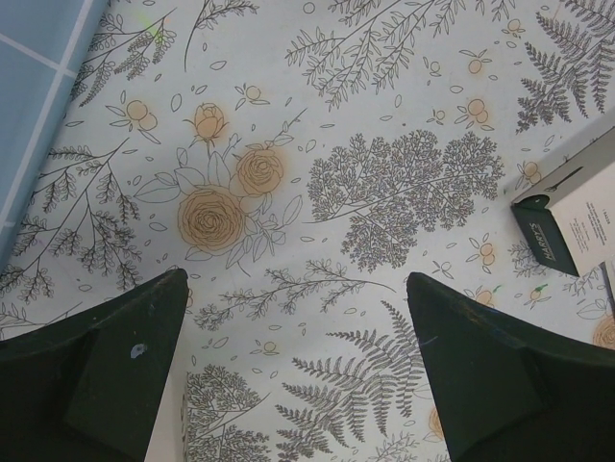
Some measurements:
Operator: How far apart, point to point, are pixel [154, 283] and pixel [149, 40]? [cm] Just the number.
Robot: 14.2
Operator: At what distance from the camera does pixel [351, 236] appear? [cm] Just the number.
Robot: 24.1
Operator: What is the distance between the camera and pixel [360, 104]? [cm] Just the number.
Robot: 22.3
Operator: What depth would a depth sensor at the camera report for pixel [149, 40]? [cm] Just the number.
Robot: 19.7
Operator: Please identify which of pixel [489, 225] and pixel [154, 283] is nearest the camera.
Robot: pixel [154, 283]
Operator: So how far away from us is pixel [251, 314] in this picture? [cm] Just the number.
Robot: 24.2
